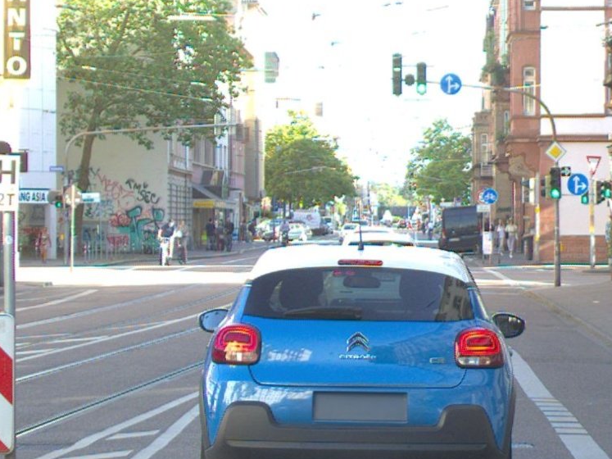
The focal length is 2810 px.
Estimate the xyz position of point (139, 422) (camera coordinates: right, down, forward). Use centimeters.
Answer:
(-134, 154, 2268)

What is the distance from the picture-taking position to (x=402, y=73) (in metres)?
74.1

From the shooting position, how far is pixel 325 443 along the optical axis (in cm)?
1427

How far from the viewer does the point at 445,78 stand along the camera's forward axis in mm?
73544

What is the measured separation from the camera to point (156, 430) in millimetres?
21640

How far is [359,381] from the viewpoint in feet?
47.0

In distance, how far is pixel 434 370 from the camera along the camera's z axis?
14374 millimetres

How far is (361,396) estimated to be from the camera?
1433cm

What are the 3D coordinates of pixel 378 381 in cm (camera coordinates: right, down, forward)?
(37, 77, 1434)

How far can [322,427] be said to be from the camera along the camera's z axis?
47.0 feet

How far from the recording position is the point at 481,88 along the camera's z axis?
7376 cm
